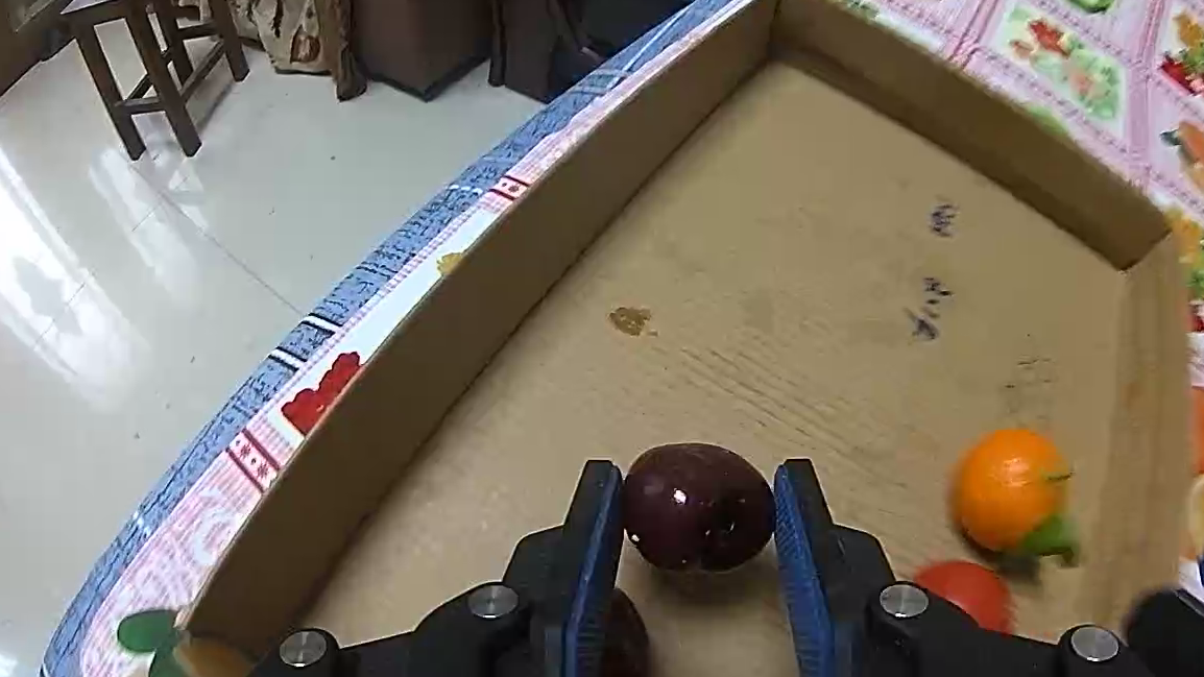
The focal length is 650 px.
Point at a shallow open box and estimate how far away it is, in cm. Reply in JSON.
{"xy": [834, 276], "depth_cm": 21.0}
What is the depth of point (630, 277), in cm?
19.6
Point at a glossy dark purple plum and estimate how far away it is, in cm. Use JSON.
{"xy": [698, 508], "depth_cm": 11.7}
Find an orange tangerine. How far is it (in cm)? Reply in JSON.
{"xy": [1011, 487], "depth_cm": 14.9}
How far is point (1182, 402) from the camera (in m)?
0.17
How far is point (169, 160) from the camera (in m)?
1.17
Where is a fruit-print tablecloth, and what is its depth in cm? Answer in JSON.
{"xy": [1094, 47], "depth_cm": 36.3}
